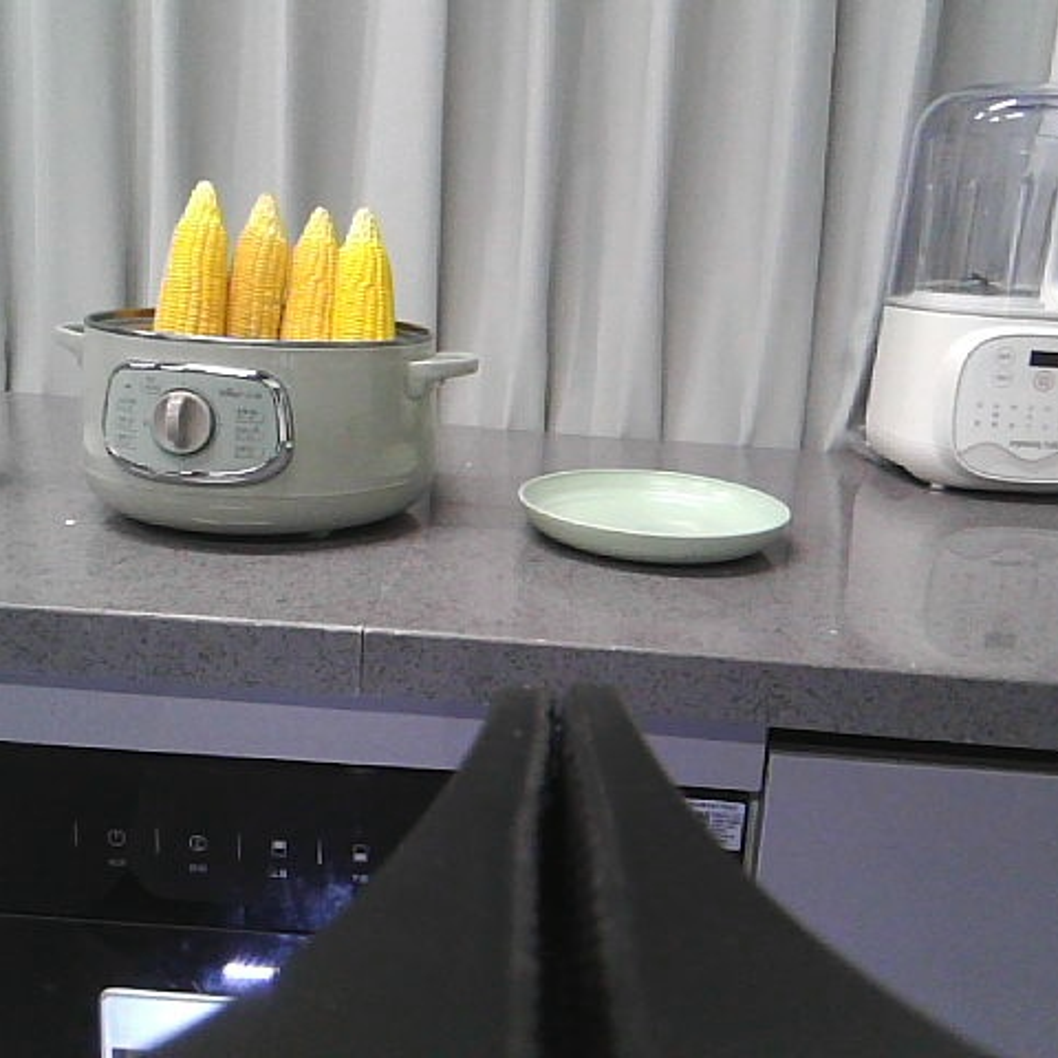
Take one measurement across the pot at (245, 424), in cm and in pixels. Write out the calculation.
Real size: about 22.9 cm
Edges: (82, 415), (434, 435)
Apparent size = sqrt((434 - 82)^2 + (435 - 415)^2) = 353 px
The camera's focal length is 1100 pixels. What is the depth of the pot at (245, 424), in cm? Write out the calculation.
Depth = focal length * real size / apparent size = 1100 * 22.9 / 353 = 71.4 cm
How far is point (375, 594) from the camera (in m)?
0.649
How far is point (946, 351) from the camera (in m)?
0.992
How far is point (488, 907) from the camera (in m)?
0.076
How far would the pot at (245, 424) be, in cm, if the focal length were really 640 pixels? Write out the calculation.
Depth = focal length * real size / apparent size = 640 * 22.9 / 353 = 41.5 cm
